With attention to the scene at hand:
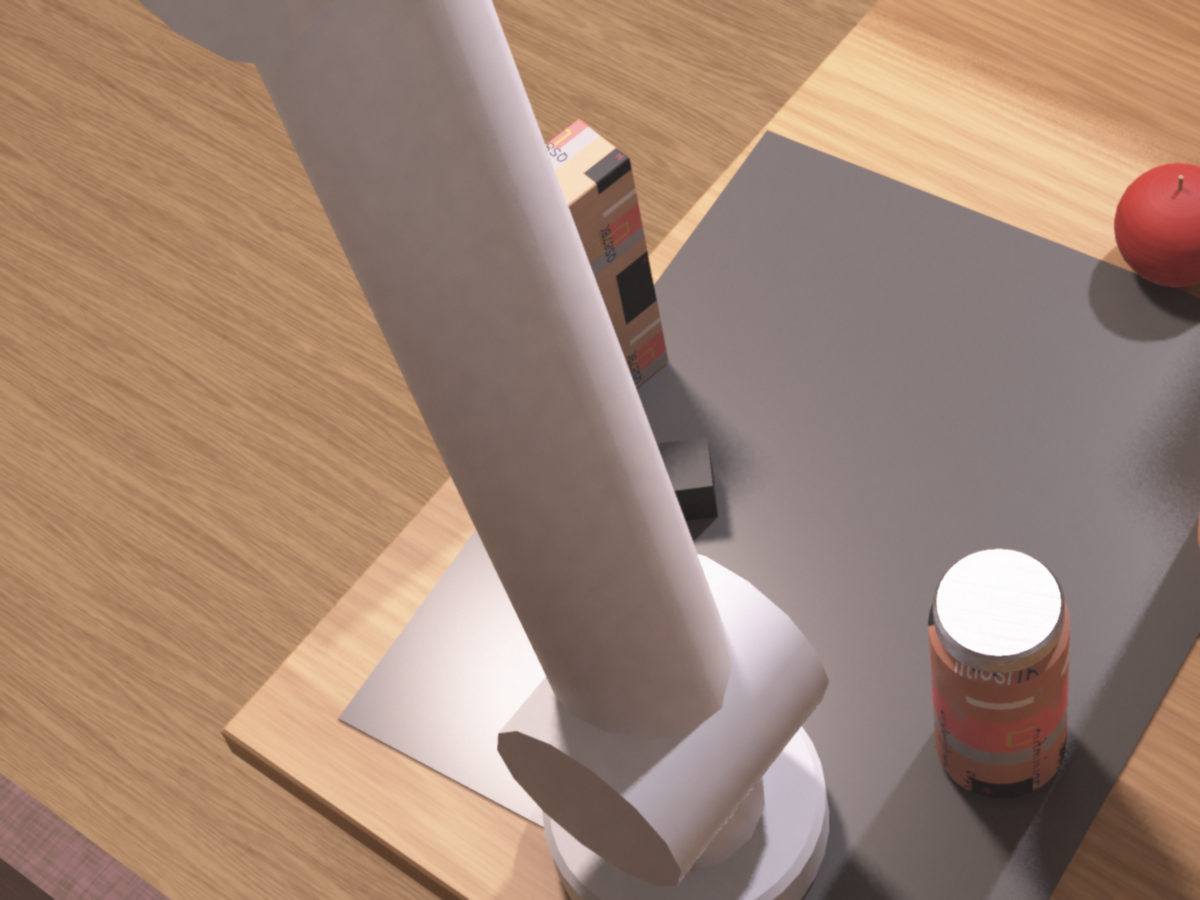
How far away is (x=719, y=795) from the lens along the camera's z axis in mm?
1183

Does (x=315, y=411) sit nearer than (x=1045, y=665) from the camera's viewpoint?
No

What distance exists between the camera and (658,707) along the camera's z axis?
1149mm

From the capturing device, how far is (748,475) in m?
1.43

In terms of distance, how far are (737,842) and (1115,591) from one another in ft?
0.82

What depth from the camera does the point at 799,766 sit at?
1294 millimetres

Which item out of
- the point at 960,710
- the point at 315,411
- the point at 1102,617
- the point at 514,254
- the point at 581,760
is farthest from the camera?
the point at 315,411

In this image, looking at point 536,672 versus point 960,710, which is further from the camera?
point 536,672

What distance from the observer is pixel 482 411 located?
0.99m

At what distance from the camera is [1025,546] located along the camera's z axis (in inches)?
54.57

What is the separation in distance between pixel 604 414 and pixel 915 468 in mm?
440

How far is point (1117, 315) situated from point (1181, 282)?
4.1cm

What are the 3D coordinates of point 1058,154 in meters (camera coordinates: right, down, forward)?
(0.267, -0.172, 1.530)

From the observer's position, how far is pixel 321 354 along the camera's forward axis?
2470mm

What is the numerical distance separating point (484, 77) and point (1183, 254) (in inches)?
25.30

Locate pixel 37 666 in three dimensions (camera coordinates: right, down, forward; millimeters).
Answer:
(-497, 191, 2320)

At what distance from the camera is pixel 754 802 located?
4.142 ft
